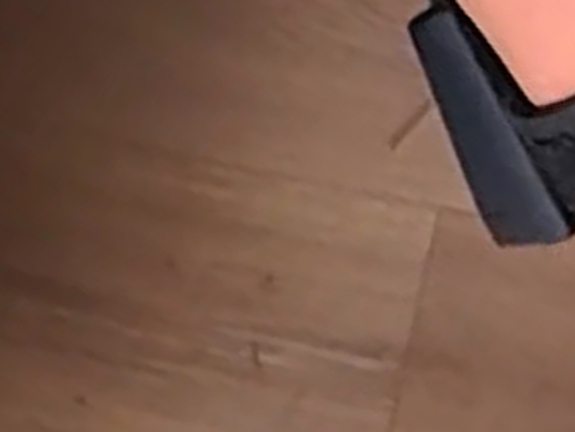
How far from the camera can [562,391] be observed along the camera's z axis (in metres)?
0.632

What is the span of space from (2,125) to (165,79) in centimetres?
9.0

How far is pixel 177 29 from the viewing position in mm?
713

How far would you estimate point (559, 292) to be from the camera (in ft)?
2.139

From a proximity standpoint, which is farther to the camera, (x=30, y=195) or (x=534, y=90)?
(x=30, y=195)

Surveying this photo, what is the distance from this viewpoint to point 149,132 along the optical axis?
694 millimetres

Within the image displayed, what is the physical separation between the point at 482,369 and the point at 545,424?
0.041 m

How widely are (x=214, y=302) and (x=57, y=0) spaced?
19.0 cm

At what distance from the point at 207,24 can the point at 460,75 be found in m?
0.396

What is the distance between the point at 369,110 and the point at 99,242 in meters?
0.159

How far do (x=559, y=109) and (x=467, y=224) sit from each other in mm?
380

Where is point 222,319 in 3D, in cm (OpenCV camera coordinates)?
(-3.3, 5.3, 66.0)

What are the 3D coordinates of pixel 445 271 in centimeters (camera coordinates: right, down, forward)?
(8.1, 2.8, 65.7)

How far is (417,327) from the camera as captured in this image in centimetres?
64.8

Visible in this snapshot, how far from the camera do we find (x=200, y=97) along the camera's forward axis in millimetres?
701

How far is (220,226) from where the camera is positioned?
0.679 m

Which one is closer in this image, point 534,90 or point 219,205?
point 534,90

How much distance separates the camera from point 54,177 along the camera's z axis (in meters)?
0.687

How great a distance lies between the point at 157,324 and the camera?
66.0cm

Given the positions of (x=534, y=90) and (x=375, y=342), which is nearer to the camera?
(x=534, y=90)

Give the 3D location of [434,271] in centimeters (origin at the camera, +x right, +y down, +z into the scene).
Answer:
(7.5, 2.8, 65.7)
